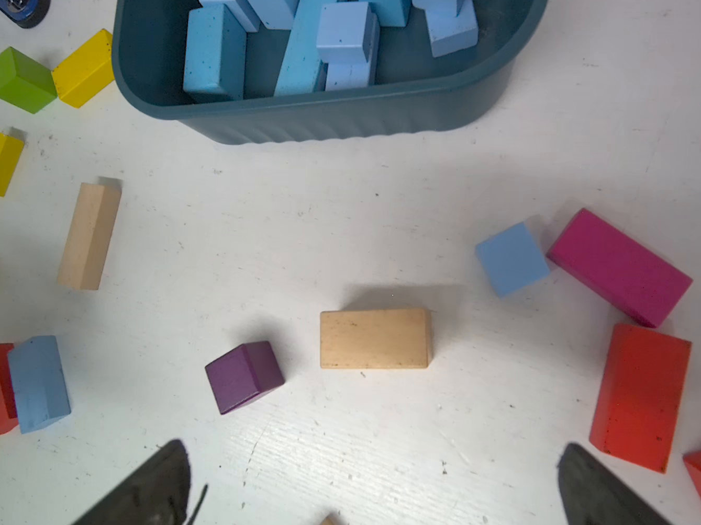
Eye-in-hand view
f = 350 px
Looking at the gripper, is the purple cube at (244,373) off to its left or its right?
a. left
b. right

a. left

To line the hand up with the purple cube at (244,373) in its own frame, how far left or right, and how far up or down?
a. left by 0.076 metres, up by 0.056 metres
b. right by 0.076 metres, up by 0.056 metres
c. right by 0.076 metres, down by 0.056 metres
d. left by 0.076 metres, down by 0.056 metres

d. left by 0.076 metres, down by 0.056 metres

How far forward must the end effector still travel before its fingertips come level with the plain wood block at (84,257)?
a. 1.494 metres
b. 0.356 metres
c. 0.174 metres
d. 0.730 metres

c. 0.174 metres

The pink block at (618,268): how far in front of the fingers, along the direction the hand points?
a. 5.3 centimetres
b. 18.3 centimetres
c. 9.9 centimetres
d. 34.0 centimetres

c. 9.9 centimetres

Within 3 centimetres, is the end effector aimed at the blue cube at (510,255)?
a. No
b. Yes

a. No

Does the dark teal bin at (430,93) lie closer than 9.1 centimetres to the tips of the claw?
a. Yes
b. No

b. No

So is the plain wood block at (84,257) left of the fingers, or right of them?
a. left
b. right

a. left

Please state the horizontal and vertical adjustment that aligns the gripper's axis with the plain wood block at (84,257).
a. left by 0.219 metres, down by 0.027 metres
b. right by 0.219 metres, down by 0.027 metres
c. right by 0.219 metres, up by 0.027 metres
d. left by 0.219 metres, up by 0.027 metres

a. left by 0.219 metres, down by 0.027 metres

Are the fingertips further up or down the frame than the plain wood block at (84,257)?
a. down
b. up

a. down

